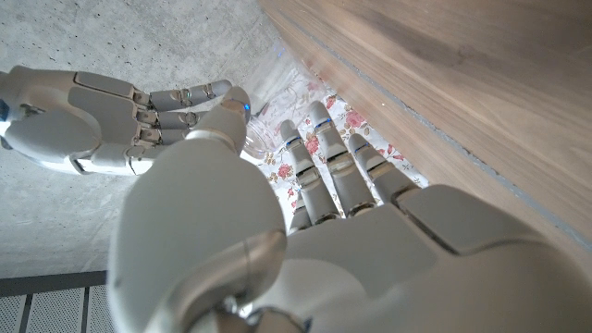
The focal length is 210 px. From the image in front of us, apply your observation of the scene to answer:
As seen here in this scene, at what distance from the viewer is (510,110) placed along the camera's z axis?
0.13 metres

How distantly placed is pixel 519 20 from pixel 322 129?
0.338 feet

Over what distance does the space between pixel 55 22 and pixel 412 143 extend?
864mm

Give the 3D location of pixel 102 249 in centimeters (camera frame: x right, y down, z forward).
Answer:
(-99.5, 37.3, 108.2)

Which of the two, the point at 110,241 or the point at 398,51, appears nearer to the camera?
the point at 398,51

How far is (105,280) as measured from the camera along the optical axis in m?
1.17

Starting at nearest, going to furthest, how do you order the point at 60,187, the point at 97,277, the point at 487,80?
the point at 487,80 → the point at 60,187 → the point at 97,277

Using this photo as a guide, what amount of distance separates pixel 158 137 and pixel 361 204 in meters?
0.23

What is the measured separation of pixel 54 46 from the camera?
53.6cm

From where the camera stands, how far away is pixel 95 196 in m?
0.87

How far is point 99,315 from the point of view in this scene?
1.06 meters

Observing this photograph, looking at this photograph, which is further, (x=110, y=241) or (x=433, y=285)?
(x=110, y=241)

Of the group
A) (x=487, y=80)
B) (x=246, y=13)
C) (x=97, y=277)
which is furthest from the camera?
(x=97, y=277)

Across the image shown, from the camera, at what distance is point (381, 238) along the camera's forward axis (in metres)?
0.06

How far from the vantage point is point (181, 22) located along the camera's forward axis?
0.62 metres

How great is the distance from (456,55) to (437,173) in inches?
10.79

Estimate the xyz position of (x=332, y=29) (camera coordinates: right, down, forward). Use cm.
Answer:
(5.8, -18.6, 29.2)

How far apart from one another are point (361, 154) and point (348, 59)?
0.826ft

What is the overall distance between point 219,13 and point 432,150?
2.314 ft

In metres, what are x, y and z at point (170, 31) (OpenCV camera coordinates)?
(-0.368, -0.392, 0.626)

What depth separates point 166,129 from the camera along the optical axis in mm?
239

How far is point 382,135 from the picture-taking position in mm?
526

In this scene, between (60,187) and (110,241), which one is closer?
(60,187)
